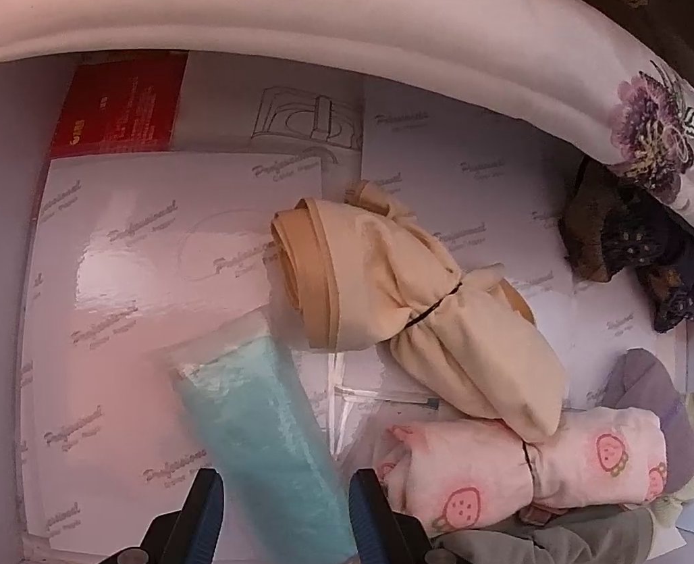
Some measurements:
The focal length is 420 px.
**Question:** From this vantage point, how far off is the spot at <552, 445>?
(1) 20.1 centimeters
(2) 29.5 centimeters
**Answer:** 1

**Question:** Does the gap between the lens and the spot at <111, 290> exceed 36 centimeters?
(1) No
(2) Yes
**Answer:** 1

**Question:** What's the depth to the spot at <274, 268>?
(1) 90.5 centimeters
(2) 43.8 centimeters
(3) 186.8 centimeters
(4) 21.2 centimeters
**Answer:** 4

**Question:** Which of these two is further from the camera: the spot at <121, 281>, the spot at <617, 348>?
(1) the spot at <121, 281>
(2) the spot at <617, 348>
**Answer:** 2

**Question:** I'd like the distance from the camera to the spot at <535, 171>.
(1) 27.2 centimeters
(2) 14.6 centimeters
(3) 7.8 centimeters
**Answer:** 1

